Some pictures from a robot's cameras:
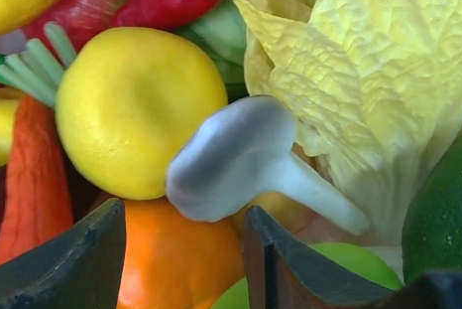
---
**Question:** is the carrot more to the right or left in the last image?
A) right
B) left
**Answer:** B

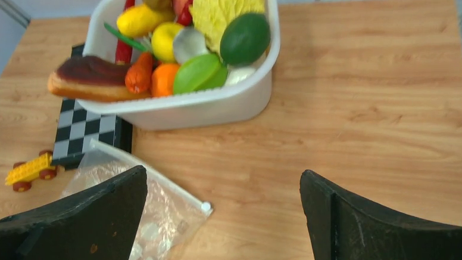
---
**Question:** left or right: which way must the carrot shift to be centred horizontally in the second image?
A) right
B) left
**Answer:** A

